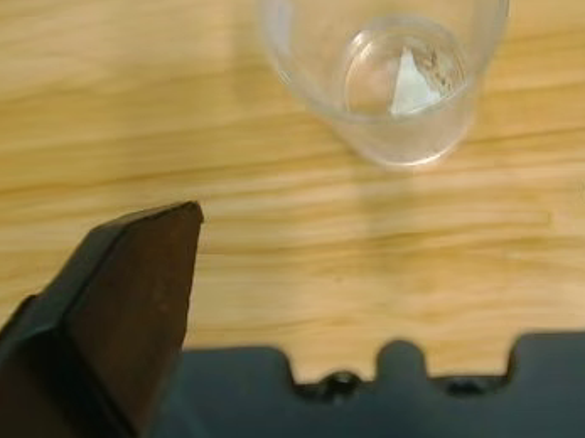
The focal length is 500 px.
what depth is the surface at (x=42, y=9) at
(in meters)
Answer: Approximately 0.287 meters.
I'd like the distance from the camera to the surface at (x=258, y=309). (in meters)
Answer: Close to 0.239 meters.
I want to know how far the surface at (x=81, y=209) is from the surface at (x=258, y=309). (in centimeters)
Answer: Close to 10.2 centimeters.
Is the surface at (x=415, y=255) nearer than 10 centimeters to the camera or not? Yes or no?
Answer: No.
